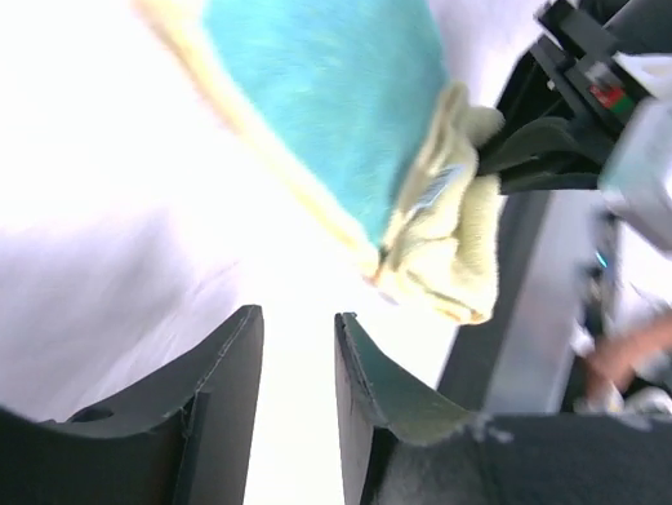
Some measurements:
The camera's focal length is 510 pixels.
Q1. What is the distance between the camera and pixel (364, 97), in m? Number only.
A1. 0.24

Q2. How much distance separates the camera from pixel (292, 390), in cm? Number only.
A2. 23

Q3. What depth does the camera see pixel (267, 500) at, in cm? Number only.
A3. 23

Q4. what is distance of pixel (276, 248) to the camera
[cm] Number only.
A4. 21

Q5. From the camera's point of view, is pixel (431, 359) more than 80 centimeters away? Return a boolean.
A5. False

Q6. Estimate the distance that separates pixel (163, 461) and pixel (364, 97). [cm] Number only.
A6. 21

